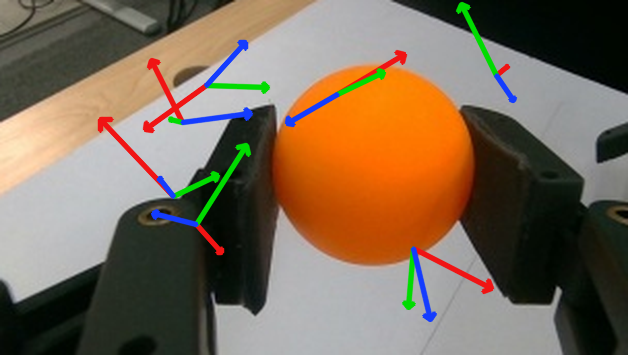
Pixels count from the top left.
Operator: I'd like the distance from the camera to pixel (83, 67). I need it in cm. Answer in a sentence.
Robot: I'd estimate 160.1 cm.
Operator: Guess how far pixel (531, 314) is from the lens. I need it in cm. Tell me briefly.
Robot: Somewhere near 28.6 cm.
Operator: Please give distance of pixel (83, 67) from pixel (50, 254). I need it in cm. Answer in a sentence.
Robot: I'd say 151.1 cm.
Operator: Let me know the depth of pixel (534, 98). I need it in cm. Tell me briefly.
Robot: Somewhere near 44.8 cm.
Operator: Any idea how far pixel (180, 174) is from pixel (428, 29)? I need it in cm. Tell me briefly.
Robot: ~34.5 cm
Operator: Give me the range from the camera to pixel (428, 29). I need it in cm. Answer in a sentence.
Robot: I'd say 52.8 cm.
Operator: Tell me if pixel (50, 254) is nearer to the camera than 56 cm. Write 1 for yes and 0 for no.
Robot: 1
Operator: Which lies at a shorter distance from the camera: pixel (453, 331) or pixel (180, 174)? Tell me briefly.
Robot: Should be pixel (453, 331).
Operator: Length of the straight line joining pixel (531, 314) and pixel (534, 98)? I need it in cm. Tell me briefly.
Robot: Around 25.0 cm, point to point.
